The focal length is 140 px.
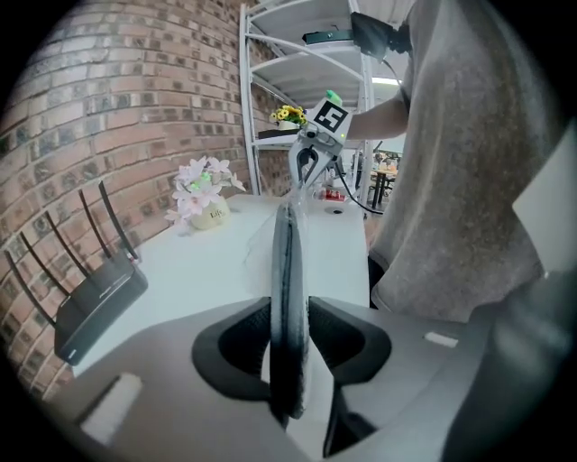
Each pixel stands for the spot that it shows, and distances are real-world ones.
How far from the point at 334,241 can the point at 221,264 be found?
0.811ft

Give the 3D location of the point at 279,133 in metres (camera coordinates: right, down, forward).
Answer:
(-0.039, -0.496, 0.609)

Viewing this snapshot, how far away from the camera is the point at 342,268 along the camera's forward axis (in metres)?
0.230

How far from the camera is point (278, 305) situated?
0.089m

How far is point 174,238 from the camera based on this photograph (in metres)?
0.336

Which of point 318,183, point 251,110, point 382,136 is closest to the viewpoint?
point 382,136

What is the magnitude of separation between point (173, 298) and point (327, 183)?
117.3cm

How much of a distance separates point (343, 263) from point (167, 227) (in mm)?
563

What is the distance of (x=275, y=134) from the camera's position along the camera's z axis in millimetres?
620

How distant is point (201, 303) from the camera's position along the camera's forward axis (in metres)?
0.174

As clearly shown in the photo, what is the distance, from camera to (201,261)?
0.257m

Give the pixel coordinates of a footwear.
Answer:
[287,271]

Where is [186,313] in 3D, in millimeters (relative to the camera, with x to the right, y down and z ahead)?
(-152, 126, 156)

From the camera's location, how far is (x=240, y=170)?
684 millimetres

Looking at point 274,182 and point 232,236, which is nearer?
point 232,236

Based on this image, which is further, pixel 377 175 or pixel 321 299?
pixel 377 175

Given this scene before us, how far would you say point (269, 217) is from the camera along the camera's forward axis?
1.390 ft

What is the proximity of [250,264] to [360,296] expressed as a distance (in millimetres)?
196
